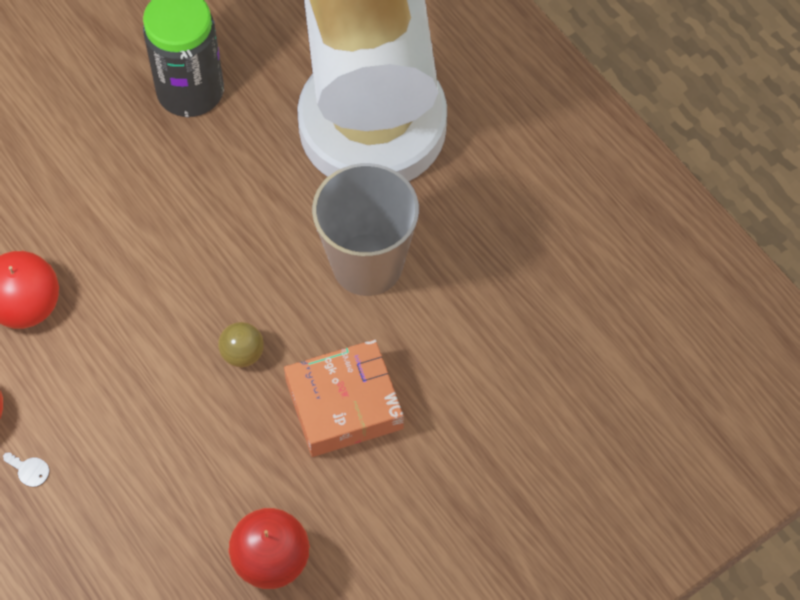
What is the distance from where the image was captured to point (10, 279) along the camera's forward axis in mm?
1675

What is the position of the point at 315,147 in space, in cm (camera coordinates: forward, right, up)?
(176.9, -7.8, 14.0)

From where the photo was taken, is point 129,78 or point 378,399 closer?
point 378,399

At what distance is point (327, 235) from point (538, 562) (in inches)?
13.51

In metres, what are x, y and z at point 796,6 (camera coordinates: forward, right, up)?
(2.930, 0.603, 0.446)

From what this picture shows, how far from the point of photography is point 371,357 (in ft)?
5.501

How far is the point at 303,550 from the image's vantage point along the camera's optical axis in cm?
158.4

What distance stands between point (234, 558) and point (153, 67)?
0.471 m

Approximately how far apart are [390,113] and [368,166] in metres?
0.052

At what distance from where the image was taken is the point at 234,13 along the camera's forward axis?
187.5 centimetres

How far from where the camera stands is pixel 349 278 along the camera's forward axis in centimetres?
170.3

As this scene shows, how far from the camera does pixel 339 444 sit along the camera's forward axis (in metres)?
1.663

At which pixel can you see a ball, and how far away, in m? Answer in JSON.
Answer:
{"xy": [241, 344], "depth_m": 1.675}

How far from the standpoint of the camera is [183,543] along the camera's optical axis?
64.33 inches

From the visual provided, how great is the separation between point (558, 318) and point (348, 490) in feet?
0.814

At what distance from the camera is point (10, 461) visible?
166.5cm

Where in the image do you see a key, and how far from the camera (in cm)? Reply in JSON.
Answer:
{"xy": [29, 470], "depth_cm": 166.0}

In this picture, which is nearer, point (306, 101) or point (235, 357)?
point (235, 357)
